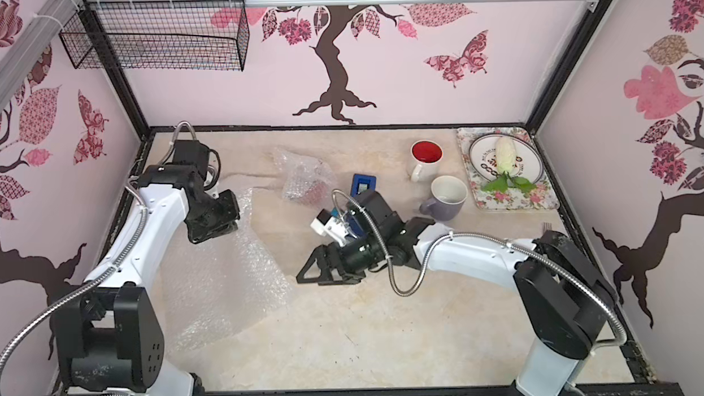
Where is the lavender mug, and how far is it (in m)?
(448, 195), 1.047 m
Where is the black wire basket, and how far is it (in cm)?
(204, 26), 96.6 cm
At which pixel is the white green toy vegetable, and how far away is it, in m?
(505, 149), 1.127 m
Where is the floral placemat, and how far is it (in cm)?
(543, 195), 107.1 cm
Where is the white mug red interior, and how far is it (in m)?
(425, 156), 1.075 m
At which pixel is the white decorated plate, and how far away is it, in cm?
(529, 163), 112.9 cm
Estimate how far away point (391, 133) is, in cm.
123.2
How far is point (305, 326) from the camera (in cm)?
86.4
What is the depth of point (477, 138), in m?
1.179
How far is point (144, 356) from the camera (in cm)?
45.5
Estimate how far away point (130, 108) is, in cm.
116.4
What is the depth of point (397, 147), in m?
1.191
